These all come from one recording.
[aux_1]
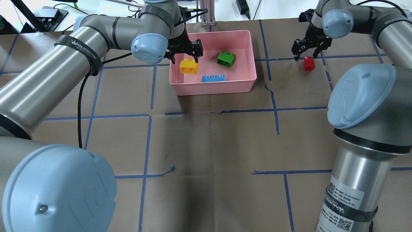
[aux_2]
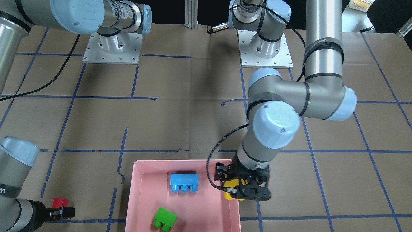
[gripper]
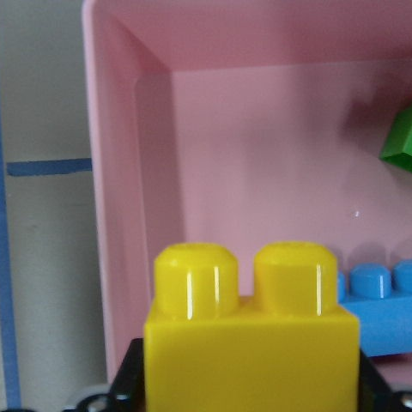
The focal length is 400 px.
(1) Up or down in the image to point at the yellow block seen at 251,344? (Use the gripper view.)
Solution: Move up in the image.
